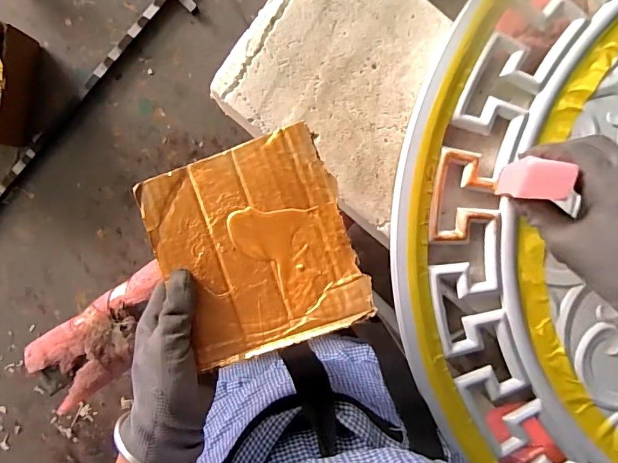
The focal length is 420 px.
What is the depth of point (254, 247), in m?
0.332
